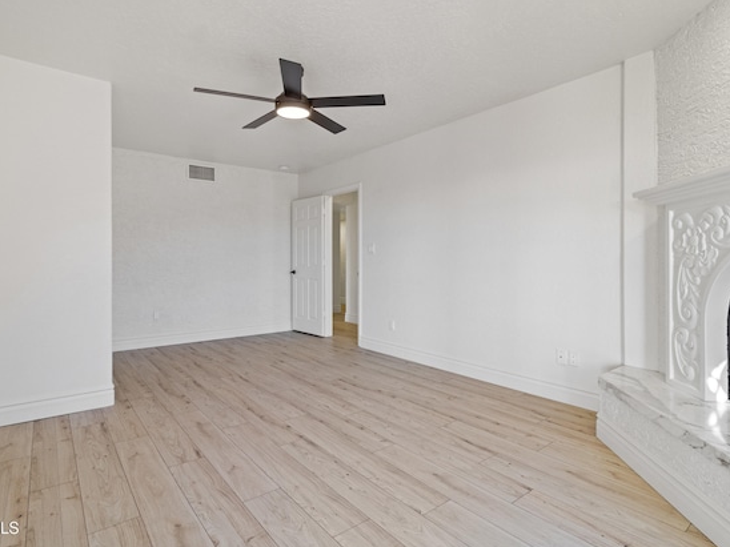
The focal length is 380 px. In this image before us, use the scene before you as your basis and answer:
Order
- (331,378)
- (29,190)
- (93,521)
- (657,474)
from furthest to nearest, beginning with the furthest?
1. (331,378)
2. (29,190)
3. (657,474)
4. (93,521)

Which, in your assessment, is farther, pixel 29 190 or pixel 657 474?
pixel 29 190

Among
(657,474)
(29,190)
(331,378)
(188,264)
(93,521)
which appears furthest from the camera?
(188,264)

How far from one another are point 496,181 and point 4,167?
388 cm

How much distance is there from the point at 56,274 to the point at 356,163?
3.58 metres

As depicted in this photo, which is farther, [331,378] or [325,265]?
[325,265]

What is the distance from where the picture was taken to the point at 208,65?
2734 millimetres

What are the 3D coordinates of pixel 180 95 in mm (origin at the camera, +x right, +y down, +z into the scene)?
(-1604, -1548, 3218)

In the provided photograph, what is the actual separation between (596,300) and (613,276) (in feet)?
0.71

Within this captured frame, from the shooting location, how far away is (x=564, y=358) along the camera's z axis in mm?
3167

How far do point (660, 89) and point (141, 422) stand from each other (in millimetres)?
4293

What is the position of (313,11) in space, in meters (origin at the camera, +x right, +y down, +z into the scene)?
(-0.30, -1.51, 2.16)

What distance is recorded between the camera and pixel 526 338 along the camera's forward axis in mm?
3390

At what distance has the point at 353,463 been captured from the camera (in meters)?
2.19

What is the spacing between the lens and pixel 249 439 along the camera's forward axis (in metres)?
2.46

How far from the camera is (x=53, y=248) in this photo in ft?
8.93

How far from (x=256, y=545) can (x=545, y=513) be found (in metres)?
1.30

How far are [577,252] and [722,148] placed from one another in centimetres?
107

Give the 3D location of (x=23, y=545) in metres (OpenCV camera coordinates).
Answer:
(-1.40, 1.11, 1.51)

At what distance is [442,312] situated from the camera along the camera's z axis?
161 inches

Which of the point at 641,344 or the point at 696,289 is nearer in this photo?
the point at 696,289

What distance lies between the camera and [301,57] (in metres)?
2.64

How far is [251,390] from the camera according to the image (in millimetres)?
3387
